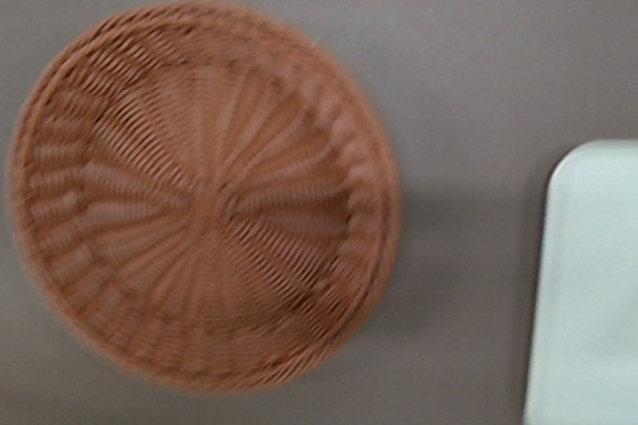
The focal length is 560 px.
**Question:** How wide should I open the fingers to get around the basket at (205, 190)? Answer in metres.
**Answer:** I'd put it at 0.288 metres.

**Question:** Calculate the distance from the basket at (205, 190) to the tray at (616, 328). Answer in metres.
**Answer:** approx 0.361 metres

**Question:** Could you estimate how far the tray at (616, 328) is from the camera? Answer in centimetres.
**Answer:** I'd say 47.2 centimetres.

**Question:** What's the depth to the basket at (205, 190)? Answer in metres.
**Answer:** Estimated at 0.450 metres.

